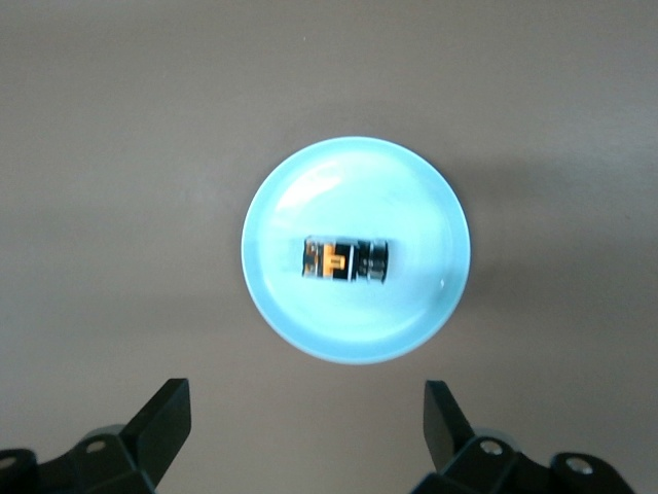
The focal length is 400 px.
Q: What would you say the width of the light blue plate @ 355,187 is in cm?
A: About 18.5 centimetres.
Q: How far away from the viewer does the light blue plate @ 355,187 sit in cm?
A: About 32.4 centimetres.
